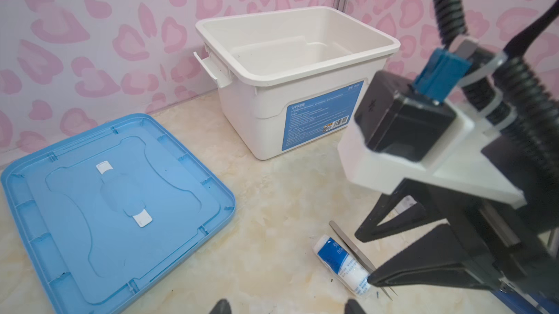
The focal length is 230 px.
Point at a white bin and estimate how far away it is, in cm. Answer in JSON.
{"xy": [288, 72], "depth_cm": 32.7}
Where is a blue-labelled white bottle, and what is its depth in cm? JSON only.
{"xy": [336, 258], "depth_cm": 31.2}
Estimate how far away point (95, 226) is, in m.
0.339
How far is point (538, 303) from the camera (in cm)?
30.6
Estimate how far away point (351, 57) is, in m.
0.371
